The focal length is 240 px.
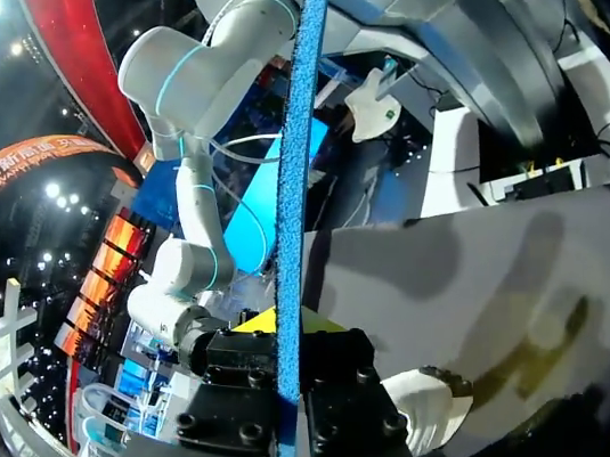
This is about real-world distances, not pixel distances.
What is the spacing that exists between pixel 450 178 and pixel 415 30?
0.464m

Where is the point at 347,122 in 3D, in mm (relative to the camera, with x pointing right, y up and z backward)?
(673, 1670, -3524)

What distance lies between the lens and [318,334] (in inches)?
3.28

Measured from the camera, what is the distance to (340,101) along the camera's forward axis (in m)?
3.851

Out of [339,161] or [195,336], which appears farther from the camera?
[339,161]

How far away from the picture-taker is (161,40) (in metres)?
0.195

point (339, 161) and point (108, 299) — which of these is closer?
point (339, 161)

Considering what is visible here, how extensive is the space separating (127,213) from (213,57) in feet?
23.025

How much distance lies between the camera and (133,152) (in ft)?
16.806

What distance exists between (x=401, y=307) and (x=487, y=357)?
7.01 inches

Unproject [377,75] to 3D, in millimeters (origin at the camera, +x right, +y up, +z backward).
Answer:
(562, 1156, -1513)

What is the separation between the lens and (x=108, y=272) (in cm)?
505.3

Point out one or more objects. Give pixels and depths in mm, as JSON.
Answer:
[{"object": "insole", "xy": [292, 176], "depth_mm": 59}, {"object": "sneaker", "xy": [423, 405], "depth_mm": 158}]

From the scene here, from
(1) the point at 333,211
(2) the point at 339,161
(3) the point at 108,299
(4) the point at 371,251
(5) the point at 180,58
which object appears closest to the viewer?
(5) the point at 180,58

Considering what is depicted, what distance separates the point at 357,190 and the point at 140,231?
589.1 cm

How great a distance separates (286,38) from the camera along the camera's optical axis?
32.2 centimetres

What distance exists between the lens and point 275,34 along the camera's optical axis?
11.30 inches

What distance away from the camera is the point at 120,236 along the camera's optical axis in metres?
5.246
